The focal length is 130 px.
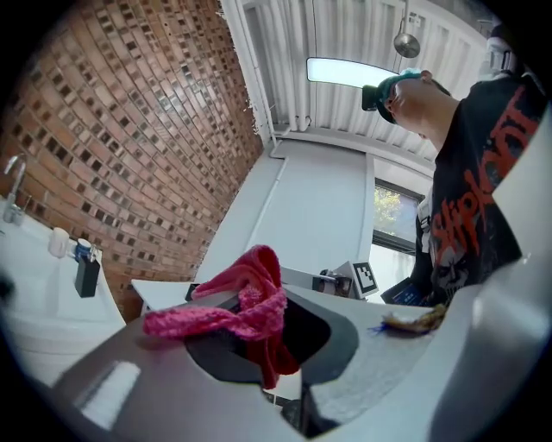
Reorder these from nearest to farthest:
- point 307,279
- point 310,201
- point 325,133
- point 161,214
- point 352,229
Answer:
point 307,279, point 161,214, point 352,229, point 310,201, point 325,133

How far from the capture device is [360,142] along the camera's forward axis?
1.27 m

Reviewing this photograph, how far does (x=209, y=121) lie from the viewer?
752 millimetres

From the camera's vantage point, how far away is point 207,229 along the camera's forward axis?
111.3 centimetres

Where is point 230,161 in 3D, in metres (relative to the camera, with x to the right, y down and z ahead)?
(-0.451, -0.554, 1.133)

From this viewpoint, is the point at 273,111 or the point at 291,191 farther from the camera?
the point at 273,111

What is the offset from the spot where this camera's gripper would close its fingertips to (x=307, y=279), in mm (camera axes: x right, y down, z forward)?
(34, 32, 67)

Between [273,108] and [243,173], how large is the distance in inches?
39.41

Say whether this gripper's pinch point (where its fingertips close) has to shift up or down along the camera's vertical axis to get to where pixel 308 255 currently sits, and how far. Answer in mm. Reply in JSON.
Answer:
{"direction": "down", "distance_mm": 224}

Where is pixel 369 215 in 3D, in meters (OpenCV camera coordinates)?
(0.818, -0.045, 1.036)

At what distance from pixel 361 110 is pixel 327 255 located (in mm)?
1590

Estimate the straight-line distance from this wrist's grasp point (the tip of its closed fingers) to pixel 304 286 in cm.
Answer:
8.0

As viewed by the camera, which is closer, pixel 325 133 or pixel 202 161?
pixel 202 161

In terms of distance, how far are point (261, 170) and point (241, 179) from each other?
25.5 cm

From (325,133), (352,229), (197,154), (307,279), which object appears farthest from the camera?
(325,133)

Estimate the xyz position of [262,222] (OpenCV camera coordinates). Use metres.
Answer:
(-0.145, 0.017, 1.188)

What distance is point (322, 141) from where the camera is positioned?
56.96 inches

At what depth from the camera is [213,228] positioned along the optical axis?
118.6cm

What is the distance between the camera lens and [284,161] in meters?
1.46

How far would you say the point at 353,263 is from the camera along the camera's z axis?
194mm

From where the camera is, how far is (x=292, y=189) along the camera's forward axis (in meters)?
1.28

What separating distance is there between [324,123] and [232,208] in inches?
60.80

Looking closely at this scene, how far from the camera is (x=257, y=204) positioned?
128.3 centimetres

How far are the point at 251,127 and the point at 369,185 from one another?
4.518 feet

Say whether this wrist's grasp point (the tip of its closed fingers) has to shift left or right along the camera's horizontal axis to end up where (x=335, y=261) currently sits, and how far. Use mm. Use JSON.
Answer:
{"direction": "right", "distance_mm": 444}

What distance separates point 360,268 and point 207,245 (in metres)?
1.28

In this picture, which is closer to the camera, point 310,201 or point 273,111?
point 310,201
